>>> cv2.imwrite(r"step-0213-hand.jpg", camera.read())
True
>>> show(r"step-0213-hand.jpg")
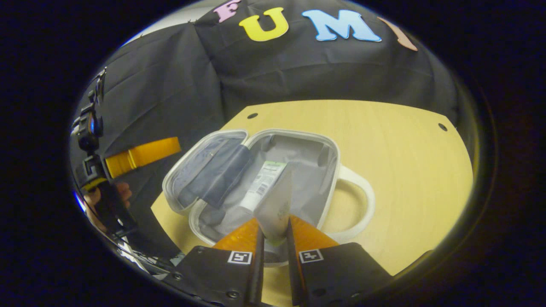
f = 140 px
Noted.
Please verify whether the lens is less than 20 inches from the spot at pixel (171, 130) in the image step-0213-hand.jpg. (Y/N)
N

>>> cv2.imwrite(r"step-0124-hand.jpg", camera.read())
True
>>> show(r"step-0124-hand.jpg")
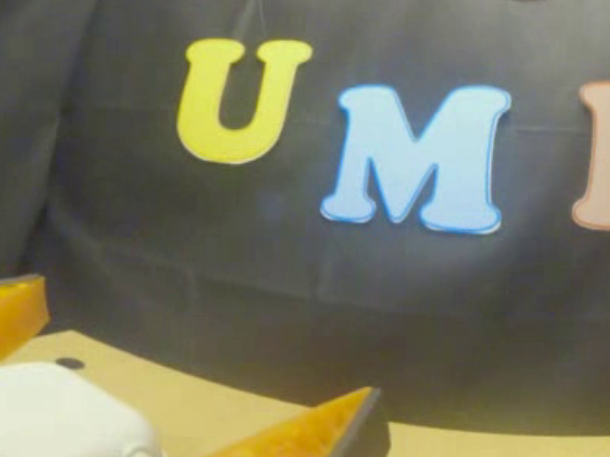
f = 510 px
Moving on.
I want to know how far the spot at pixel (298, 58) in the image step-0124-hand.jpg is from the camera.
About 39.4 inches

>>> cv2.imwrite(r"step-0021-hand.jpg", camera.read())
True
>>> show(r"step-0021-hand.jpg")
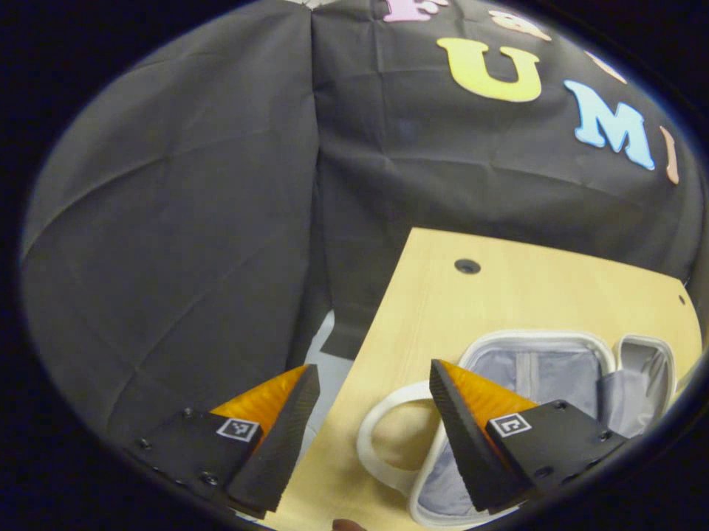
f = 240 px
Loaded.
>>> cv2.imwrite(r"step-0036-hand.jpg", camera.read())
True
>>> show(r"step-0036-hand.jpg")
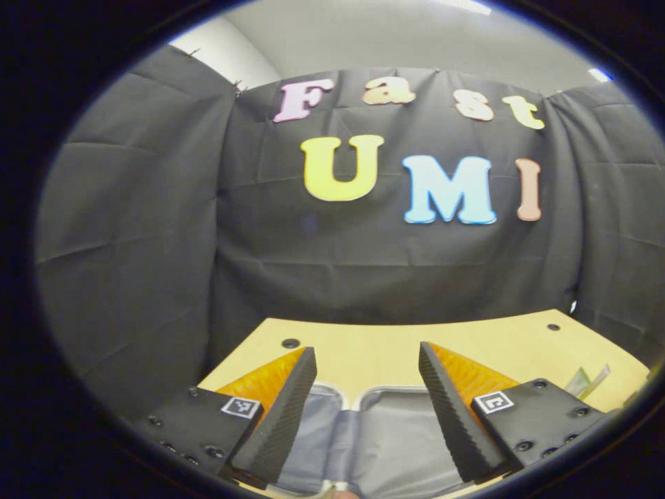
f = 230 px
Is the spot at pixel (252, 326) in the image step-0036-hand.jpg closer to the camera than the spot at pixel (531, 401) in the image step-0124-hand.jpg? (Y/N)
N

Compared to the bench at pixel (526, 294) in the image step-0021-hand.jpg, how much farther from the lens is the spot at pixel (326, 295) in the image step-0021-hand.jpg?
About 34.2 inches

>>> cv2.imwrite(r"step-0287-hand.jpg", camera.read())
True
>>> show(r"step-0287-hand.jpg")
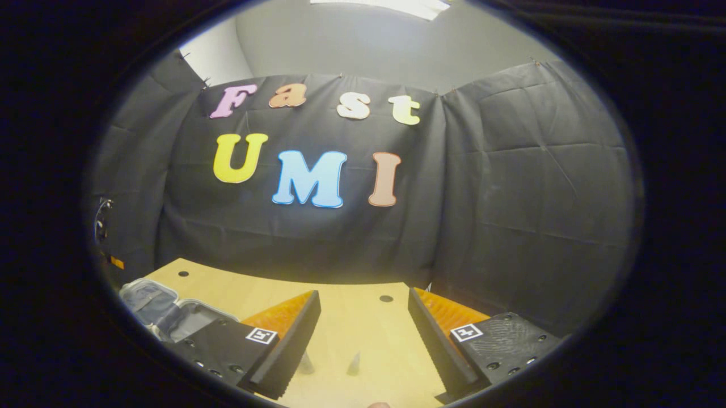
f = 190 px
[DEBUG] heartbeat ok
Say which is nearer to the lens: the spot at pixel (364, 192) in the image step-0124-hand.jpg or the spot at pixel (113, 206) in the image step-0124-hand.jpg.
The spot at pixel (364, 192) in the image step-0124-hand.jpg

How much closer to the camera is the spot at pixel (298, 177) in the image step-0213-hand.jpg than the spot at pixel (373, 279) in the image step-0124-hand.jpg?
24.5 inches

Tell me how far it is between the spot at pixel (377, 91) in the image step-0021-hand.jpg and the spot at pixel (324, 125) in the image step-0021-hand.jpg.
About 11.3 inches

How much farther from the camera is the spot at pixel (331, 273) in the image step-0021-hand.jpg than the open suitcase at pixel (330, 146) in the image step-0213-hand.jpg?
41.2 inches

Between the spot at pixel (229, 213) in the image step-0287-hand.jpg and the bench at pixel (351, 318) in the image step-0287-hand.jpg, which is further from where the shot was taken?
The spot at pixel (229, 213) in the image step-0287-hand.jpg

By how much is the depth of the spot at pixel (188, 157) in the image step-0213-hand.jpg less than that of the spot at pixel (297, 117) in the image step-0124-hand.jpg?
25.5 inches

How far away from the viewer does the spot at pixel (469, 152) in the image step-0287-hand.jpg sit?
About 30.3 inches

